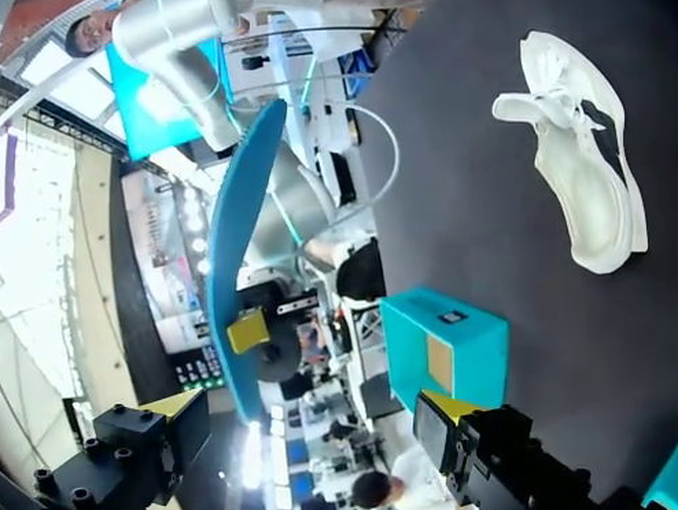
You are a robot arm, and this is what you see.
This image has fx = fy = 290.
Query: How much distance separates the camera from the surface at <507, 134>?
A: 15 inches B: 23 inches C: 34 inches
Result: A
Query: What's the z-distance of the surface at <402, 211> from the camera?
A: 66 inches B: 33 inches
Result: B
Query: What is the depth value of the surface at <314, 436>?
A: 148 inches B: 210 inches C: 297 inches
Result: B
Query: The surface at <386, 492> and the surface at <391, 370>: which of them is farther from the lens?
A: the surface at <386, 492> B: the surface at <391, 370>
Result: A
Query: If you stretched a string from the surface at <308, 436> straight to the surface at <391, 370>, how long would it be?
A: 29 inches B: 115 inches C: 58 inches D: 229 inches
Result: D
